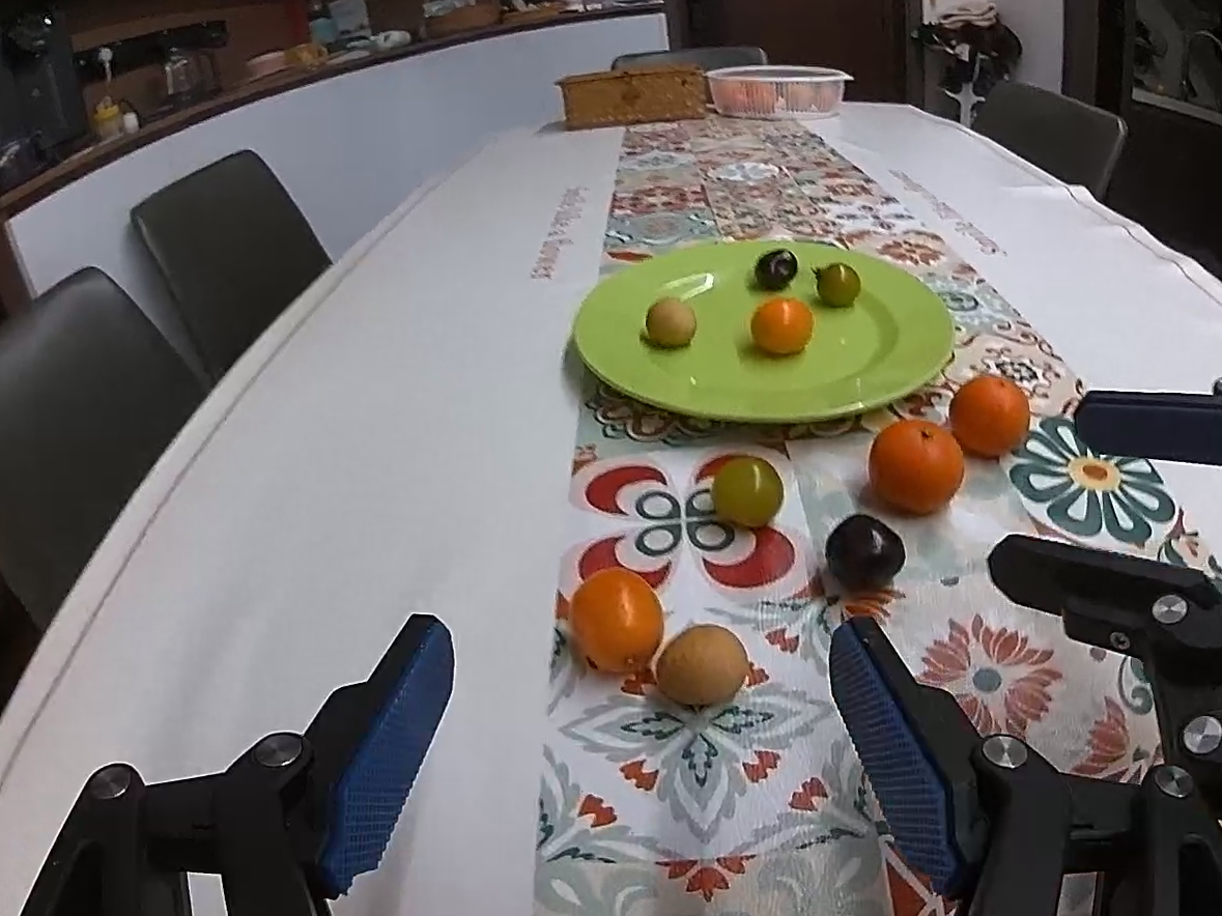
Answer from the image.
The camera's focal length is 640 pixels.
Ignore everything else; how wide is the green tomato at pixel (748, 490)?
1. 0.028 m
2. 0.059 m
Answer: 1
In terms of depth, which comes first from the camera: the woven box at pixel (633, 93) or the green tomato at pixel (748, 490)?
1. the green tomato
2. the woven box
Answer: 1
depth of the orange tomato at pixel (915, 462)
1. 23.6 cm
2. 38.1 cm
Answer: 1
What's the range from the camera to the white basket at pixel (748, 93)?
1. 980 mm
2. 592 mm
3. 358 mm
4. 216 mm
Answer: 1
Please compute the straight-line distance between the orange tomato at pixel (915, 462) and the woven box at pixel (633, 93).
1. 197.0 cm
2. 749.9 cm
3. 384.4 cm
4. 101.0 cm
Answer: 4
